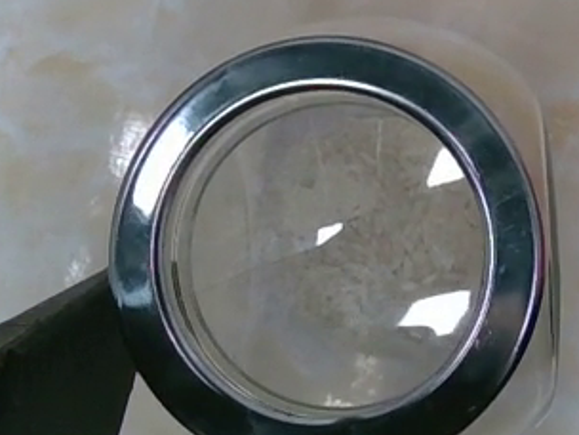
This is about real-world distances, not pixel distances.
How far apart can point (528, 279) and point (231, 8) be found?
0.154 metres

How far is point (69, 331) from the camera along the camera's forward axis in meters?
0.119

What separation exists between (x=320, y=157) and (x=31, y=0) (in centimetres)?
16.3

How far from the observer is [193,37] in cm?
23.4

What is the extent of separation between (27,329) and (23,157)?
14.5cm

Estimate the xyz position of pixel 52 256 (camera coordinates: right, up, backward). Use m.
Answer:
(-0.072, -0.012, -0.242)

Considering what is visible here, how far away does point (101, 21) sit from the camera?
0.791 ft

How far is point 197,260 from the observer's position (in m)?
0.125

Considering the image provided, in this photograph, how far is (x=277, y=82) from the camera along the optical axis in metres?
0.117

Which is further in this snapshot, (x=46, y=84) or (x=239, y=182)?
(x=46, y=84)

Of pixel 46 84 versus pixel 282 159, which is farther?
pixel 46 84

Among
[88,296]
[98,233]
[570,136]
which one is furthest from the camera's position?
[98,233]

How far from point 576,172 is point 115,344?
0.135m

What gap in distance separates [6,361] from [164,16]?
157mm

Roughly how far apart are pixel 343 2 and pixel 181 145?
4.73 inches

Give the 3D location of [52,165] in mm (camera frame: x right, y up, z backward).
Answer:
(-73, 17, -243)

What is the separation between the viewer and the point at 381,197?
0.121 m

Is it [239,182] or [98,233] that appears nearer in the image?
[239,182]

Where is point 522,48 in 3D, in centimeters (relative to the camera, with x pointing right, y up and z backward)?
(6.8, 4.9, -20.9)

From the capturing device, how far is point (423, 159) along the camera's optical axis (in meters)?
0.119

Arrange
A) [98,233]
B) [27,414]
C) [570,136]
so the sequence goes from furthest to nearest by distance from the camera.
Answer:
1. [98,233]
2. [570,136]
3. [27,414]

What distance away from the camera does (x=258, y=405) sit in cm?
11.5

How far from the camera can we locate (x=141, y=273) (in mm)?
121
